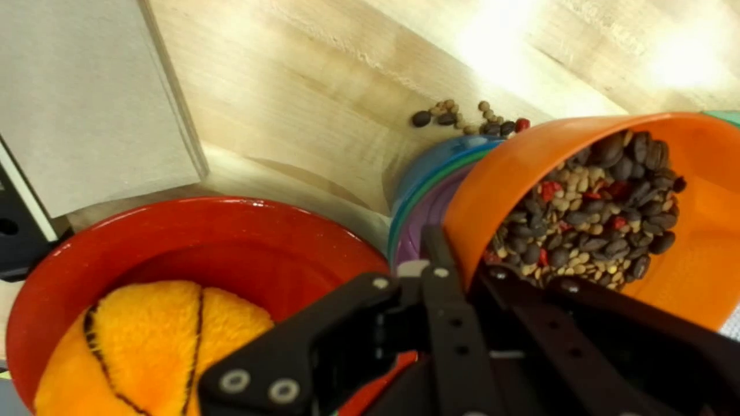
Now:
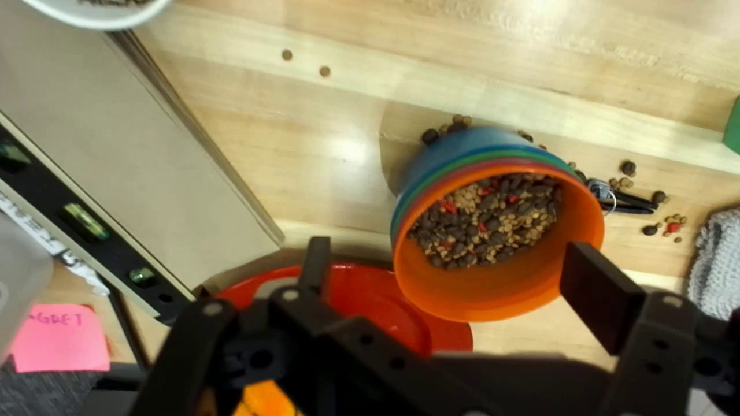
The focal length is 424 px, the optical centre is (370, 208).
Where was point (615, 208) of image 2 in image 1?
hidden
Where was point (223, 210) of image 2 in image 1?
[136, 102]
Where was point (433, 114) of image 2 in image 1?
[425, 46]
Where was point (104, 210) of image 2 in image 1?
out of view
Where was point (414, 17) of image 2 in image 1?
out of view
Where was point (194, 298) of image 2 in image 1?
[53, 234]
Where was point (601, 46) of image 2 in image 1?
[600, 18]
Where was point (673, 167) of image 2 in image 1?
hidden
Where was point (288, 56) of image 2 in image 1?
out of view
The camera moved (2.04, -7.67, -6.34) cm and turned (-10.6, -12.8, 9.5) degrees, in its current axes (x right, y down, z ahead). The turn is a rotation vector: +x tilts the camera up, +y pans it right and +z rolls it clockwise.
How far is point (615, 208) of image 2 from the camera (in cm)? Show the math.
Same point in image 1: hidden, so can't triangulate
Estimated depth ≈ 31.3 cm
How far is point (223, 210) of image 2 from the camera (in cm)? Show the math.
Same point in image 1: (136, 102)
Lens distortion: small
Without the rotation = (136, 102) rotated by (10.6, 12.8, -9.5) degrees = (219, 61)
Shift in y = 61 - 210 = -149 px
Pixels from centre = 61 - 208 = -147 px
Depth = (focal length × move down - pixels from centre × move ahead) / shift = (424 × (-7.67) - (-147) × (-6.34)) / (-149) = (-3252.08 - 931.98) / (-149) = -4184.06 / (-149) = 28.1 cm
